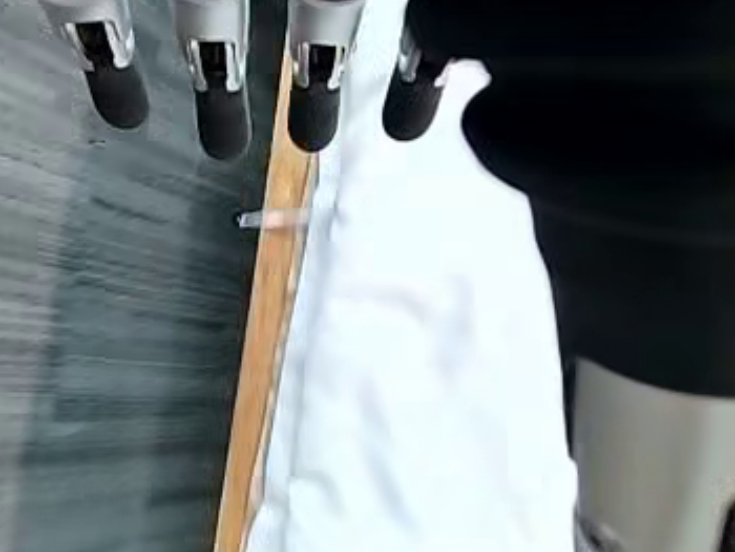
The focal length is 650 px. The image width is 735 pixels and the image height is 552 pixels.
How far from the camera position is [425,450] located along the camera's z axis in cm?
51.4

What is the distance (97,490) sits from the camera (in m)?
0.827

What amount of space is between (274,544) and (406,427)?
0.166 metres

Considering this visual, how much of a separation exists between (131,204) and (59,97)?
0.161 metres

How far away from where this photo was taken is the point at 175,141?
92.8 cm

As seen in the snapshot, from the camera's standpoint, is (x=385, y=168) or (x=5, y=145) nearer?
(x=385, y=168)

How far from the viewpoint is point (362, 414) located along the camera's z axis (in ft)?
1.757

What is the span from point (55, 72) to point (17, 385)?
0.370 metres

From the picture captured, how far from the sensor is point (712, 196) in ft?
0.203

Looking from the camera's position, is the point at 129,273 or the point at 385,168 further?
the point at 129,273

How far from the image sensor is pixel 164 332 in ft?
3.014

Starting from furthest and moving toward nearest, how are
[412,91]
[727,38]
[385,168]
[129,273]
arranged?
[129,273]
[385,168]
[412,91]
[727,38]

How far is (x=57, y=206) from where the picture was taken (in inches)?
30.12

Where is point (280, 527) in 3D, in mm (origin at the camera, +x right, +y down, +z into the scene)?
(-76, 217, 562)

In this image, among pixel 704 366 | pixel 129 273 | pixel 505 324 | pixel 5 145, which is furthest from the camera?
pixel 129 273

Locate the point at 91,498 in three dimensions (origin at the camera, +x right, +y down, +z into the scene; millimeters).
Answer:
(-355, 286, 820)

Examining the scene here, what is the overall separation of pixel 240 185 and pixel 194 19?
36.70 inches

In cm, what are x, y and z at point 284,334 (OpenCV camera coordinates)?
(-8.0, 5.7, 62.5)

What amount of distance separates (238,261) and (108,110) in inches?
35.73

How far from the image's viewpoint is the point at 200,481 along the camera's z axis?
3.269ft

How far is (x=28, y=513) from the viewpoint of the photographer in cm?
74.3

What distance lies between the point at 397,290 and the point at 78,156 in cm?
47.9
